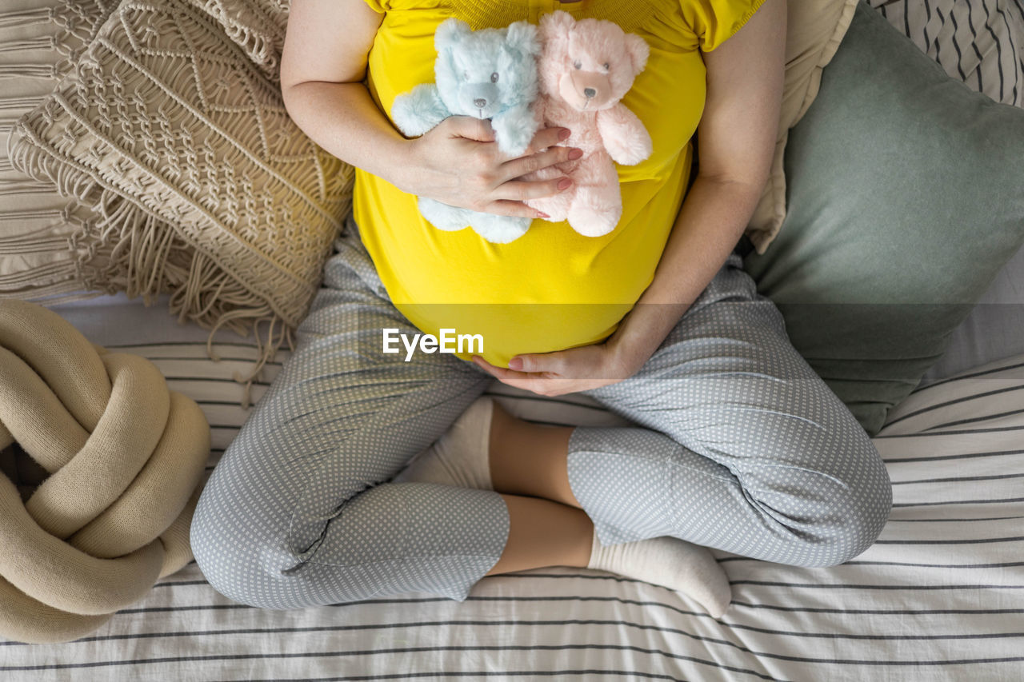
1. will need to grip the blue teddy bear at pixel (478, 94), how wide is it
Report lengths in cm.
12.8 centimetres
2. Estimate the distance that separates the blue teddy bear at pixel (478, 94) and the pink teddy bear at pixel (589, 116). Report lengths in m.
0.112 metres
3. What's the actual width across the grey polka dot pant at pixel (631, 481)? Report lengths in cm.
46.4 centimetres
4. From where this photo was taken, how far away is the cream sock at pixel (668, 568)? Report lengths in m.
1.119 metres
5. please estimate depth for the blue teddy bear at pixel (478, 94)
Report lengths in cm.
81.3 centimetres
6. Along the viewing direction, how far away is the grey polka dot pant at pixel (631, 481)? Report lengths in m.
1.098 metres
